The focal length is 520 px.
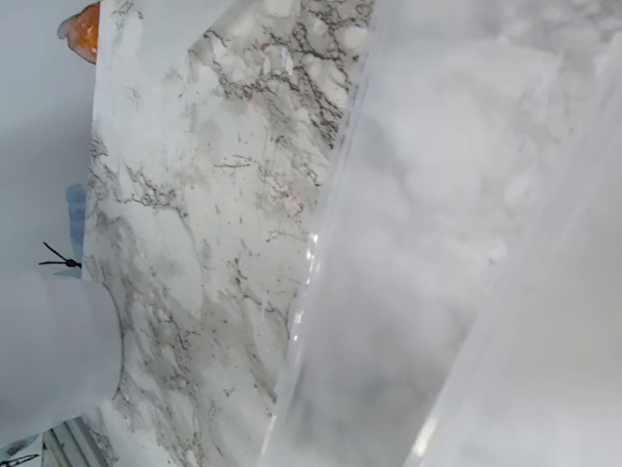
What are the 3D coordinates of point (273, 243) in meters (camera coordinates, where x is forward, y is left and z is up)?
(0.270, 0.016, -0.005)

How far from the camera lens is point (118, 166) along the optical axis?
0.434 metres

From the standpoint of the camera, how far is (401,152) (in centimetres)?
19.8

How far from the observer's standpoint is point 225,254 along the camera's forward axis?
0.309 m

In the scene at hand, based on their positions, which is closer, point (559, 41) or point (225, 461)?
point (559, 41)

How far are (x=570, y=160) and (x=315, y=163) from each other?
124 millimetres

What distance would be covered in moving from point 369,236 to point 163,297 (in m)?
0.201

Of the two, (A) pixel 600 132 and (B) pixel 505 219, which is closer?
(A) pixel 600 132

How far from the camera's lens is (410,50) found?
7.68 inches

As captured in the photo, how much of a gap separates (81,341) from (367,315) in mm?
274

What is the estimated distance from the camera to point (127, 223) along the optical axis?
0.422 metres

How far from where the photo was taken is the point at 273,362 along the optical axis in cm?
26.8

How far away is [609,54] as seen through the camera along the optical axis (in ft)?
0.437

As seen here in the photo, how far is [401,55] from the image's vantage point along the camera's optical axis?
0.199m

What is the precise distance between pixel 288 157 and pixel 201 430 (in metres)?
0.170

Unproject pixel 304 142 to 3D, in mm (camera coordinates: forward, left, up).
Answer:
(249, 0, 38)

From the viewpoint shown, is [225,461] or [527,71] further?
[225,461]

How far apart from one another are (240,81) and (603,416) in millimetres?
235

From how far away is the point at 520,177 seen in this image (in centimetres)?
15.5

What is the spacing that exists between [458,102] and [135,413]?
336 millimetres

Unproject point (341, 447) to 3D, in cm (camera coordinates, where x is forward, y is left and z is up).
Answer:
(22.5, -1.4, -8.7)

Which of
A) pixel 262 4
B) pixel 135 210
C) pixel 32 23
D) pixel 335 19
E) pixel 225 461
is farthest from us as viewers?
pixel 32 23

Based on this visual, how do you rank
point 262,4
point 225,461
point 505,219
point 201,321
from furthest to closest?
point 201,321, point 225,461, point 262,4, point 505,219
